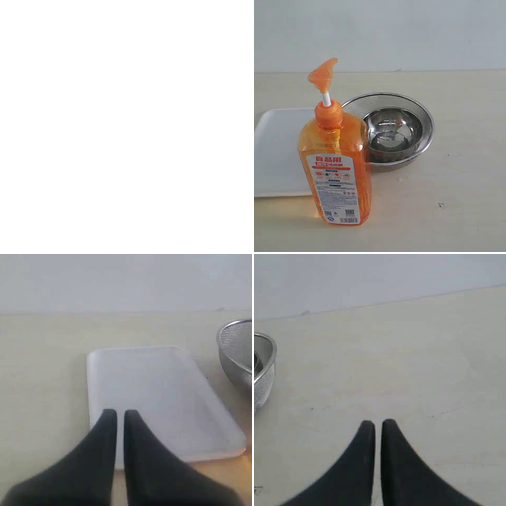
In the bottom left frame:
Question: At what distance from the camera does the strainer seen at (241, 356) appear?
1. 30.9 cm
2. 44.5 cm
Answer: 2

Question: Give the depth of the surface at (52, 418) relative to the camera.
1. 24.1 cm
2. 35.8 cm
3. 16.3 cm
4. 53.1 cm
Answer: 2

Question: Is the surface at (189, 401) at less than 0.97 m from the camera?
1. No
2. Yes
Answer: 2

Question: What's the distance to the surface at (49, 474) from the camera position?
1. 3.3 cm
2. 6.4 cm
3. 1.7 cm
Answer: 2

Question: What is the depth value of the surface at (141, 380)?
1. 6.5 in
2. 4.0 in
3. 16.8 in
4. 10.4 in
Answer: 3

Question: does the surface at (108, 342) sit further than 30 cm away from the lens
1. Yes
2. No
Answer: 1

